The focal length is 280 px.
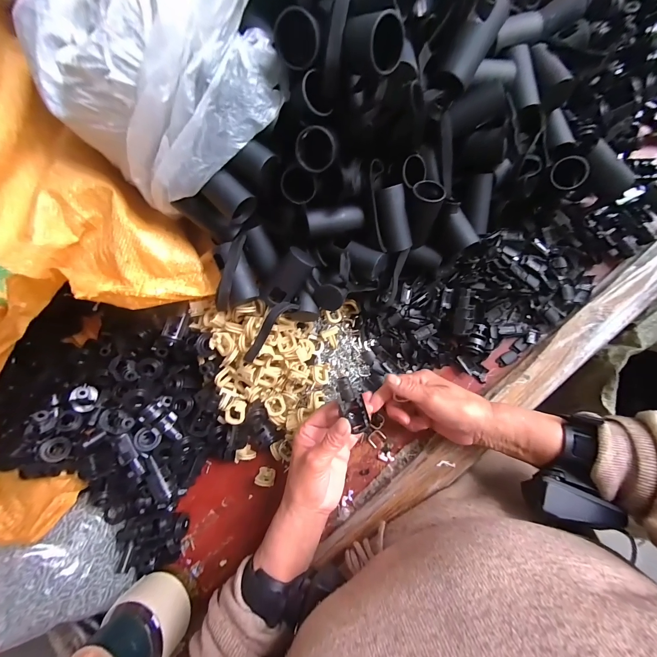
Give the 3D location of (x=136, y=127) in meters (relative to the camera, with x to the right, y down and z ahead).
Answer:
(-0.155, -0.162, 0.224)

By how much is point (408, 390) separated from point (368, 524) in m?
0.167

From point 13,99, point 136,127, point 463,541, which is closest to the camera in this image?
point 463,541

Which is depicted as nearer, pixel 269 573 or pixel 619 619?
pixel 619 619

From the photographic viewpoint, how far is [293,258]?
265 mm

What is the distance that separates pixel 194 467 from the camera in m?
0.346

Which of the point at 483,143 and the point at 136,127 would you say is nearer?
the point at 136,127

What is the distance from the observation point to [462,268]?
315 millimetres

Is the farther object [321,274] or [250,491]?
[250,491]

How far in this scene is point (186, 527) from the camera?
35.6 cm

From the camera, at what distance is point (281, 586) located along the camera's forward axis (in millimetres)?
256

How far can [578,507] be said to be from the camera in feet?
0.781

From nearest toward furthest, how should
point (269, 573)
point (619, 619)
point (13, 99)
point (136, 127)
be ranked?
point (619, 619), point (136, 127), point (269, 573), point (13, 99)

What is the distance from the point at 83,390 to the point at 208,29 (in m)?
0.385

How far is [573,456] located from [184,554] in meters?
0.448

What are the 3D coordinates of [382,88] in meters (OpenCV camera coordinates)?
(0.041, -0.182, 0.210)

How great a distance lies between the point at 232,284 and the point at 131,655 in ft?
1.210

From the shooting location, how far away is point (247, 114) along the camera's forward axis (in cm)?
22.0

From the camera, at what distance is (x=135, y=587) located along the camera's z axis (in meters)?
0.312

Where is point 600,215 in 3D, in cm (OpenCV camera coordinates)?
(31.4, -13.1, 32.1)

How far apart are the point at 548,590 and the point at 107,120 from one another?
0.451 m

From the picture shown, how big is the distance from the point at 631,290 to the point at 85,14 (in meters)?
0.562

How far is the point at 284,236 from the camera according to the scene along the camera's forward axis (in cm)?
29.7
